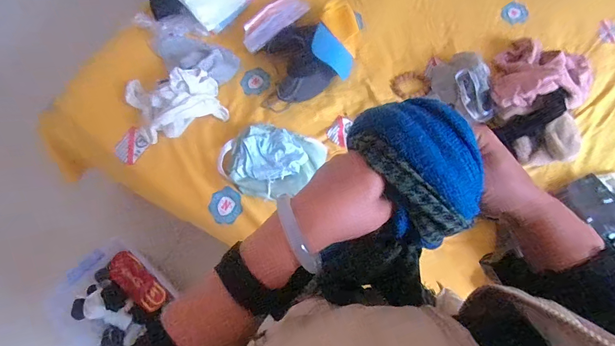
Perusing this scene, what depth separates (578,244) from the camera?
292mm

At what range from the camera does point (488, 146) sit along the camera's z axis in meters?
0.304

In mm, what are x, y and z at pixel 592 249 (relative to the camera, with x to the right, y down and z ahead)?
(237, 63, 289)

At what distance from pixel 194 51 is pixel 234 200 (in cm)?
44.2

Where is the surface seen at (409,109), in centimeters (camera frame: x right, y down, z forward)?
(8.4, -5.3, 28.9)

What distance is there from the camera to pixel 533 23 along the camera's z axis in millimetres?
1164

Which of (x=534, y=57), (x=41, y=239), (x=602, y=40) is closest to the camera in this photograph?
(x=534, y=57)

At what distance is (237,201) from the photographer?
83.5cm

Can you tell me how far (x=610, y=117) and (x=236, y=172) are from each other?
102.2cm

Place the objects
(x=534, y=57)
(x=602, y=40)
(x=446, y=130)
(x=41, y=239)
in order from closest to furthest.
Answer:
(x=446, y=130)
(x=534, y=57)
(x=602, y=40)
(x=41, y=239)

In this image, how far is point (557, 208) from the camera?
0.300 metres

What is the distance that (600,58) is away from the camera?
43.34 inches

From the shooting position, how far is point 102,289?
103.8cm

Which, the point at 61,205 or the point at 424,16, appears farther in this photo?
the point at 61,205

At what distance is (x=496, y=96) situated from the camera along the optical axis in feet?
2.955

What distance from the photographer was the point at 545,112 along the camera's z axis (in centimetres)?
85.6

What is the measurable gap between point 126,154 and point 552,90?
1061 millimetres

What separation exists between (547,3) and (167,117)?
1239 mm

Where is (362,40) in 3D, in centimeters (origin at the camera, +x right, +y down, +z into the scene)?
(15.8, -37.7, 99.2)

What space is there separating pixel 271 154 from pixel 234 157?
89mm

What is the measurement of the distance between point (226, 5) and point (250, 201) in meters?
0.567

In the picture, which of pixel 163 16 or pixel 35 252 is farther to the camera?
pixel 35 252

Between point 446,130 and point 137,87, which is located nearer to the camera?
point 446,130
